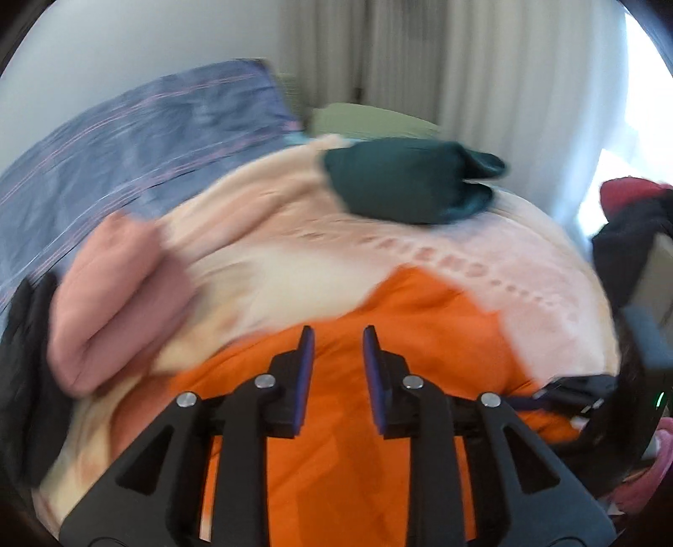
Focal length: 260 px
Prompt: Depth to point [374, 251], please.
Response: 32.4cm

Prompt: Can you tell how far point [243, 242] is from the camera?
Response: 44.0cm

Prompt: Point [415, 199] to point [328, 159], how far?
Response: 20.4cm

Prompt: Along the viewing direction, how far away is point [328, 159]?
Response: 44.8cm

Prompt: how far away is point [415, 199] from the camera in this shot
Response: 32.3cm

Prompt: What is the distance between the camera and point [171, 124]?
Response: 66.8cm

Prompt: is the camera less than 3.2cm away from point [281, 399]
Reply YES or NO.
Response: NO

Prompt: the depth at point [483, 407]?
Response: 5.9cm

